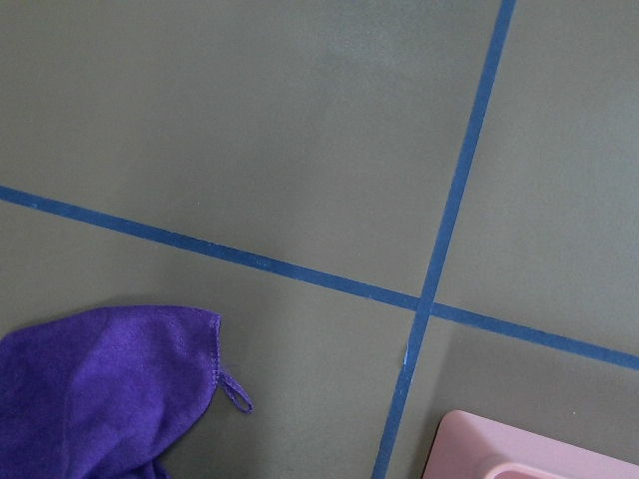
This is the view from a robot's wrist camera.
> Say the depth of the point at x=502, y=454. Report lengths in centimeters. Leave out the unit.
24.1
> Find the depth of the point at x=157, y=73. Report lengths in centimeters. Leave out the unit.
32.9
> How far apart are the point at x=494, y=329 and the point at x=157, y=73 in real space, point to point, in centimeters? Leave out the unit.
30.4
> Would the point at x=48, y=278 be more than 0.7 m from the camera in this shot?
No.
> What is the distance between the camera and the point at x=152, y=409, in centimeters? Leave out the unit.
31.6
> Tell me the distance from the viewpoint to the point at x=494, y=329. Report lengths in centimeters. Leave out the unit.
33.4
